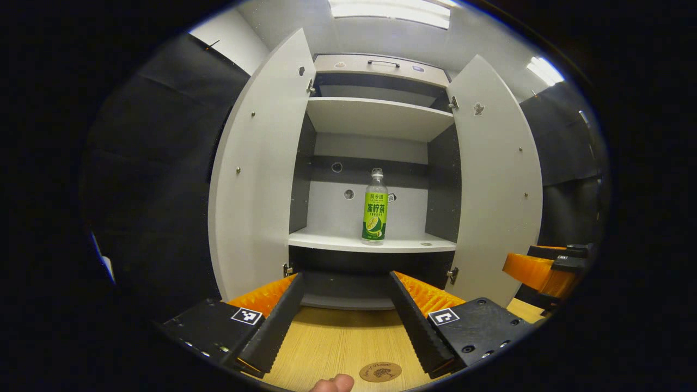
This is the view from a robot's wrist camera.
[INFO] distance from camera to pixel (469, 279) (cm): 29.3
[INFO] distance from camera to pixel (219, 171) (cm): 15.0
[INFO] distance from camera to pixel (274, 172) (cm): 30.1
